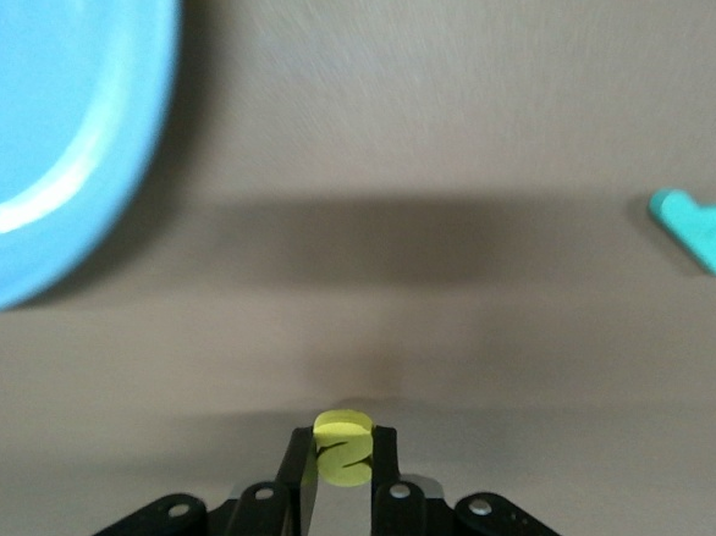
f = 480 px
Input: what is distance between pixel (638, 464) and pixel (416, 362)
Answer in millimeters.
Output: 90 millimeters.
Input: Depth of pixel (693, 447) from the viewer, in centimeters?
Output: 16.1 centimeters.
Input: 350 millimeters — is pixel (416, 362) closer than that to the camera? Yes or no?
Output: Yes.
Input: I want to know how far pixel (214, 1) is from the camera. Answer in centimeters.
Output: 13.5 centimeters.
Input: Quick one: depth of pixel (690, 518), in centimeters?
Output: 16.9 centimeters.
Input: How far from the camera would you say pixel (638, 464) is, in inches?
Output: 6.5 inches.
